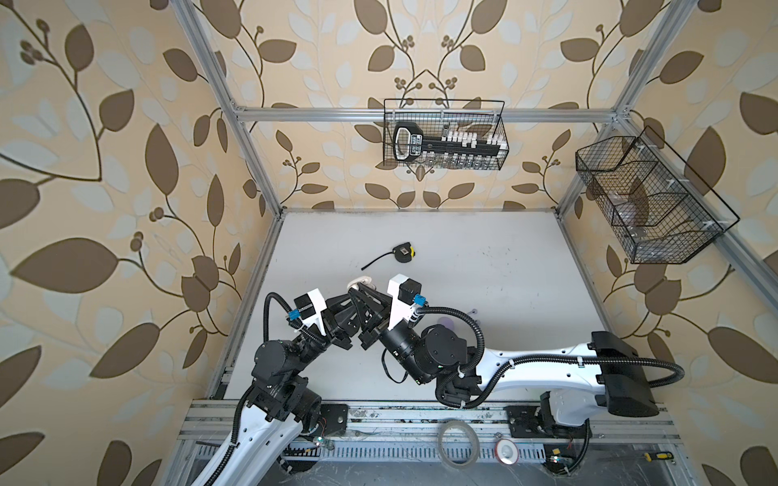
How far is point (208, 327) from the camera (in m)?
0.842
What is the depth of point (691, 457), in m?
0.708
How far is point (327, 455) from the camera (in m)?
0.708
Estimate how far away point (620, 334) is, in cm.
93.7
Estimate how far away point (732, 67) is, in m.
0.622
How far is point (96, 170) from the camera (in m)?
0.539
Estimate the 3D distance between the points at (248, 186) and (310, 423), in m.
0.808
